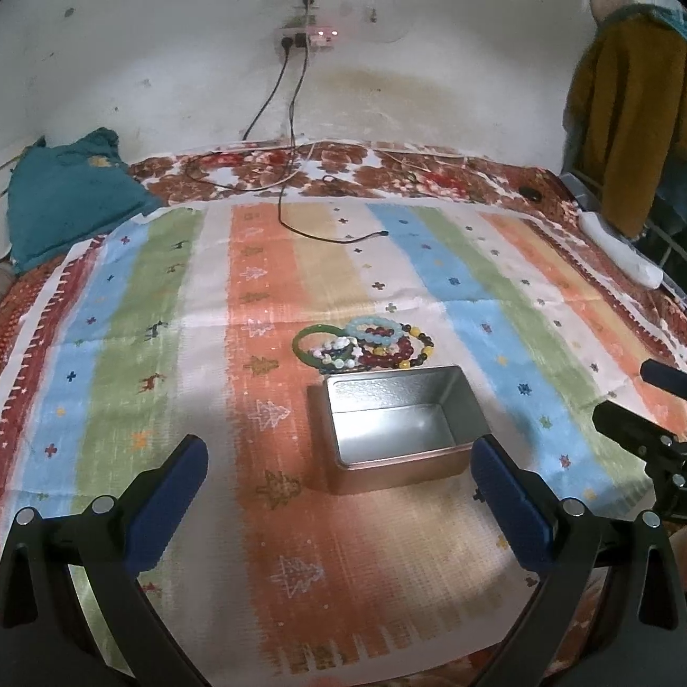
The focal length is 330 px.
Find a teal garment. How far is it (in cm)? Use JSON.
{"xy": [93, 194], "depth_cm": 55.0}
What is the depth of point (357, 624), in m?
0.18
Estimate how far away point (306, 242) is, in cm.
57.0
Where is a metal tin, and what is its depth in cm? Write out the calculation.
Location: (396, 428)
Opposite edges: (395, 370), (412, 483)
Size in pixels = sqrt((412 - 395)^2 + (483 - 370)^2) = 114 px
Physical size ≈ 10.7 cm
Distance from the camera = focal length * physical size / size in pixels = 330 * 10.7 / 114 = 31.0 cm
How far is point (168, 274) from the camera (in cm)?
47.3
